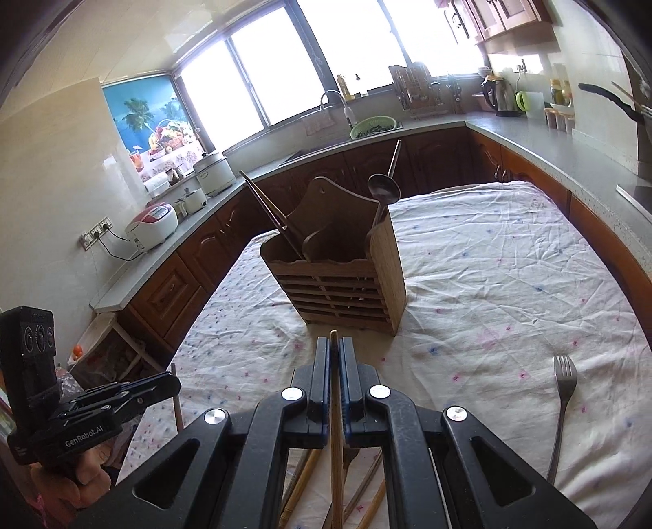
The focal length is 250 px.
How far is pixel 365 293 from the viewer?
26.7 cm

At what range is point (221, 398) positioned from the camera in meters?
0.307

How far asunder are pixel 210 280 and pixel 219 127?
1.728 metres

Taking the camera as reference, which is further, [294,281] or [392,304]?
[294,281]

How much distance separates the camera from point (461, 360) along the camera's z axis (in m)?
0.235

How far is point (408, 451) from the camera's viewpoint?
52 millimetres

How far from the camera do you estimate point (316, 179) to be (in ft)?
0.893

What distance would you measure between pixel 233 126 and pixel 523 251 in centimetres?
249.7

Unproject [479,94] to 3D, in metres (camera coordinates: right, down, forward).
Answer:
(0.955, -1.199, 1.074)

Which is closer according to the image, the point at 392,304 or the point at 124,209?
the point at 392,304

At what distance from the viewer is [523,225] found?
1.129ft

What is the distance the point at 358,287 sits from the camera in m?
0.264

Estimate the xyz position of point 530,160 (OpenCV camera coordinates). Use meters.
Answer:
(0.551, -0.328, 0.470)

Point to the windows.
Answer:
(284, 69)

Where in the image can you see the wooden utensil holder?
[339, 260]

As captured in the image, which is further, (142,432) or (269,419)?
(142,432)

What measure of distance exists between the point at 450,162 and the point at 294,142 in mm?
1247

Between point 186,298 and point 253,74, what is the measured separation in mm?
1969

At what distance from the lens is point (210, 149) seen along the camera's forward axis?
2.073m
